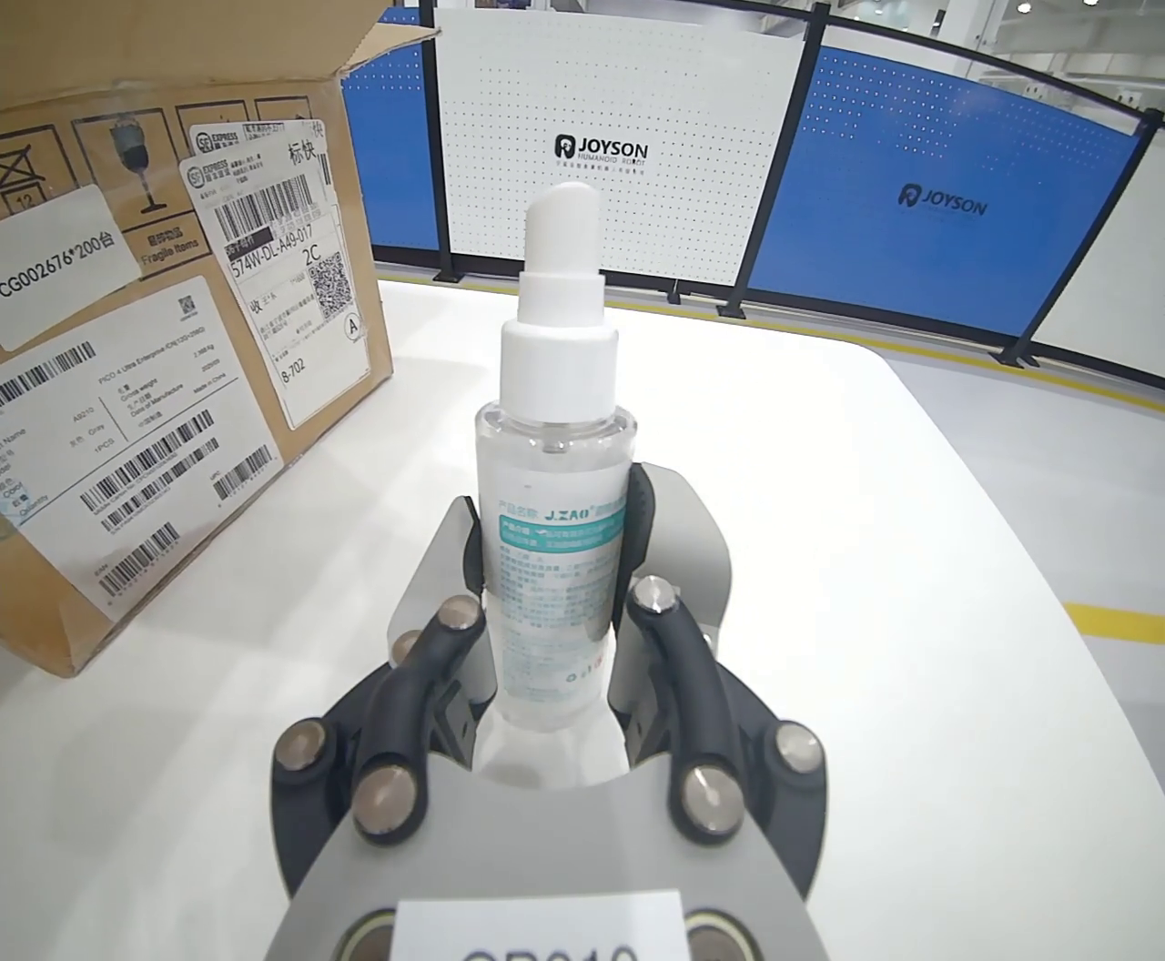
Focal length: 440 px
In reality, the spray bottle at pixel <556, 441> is 3.5 cm wide.
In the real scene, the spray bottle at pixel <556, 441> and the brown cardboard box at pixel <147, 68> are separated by 17.1 cm, point to point.
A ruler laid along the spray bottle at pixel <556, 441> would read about 13.2 cm.
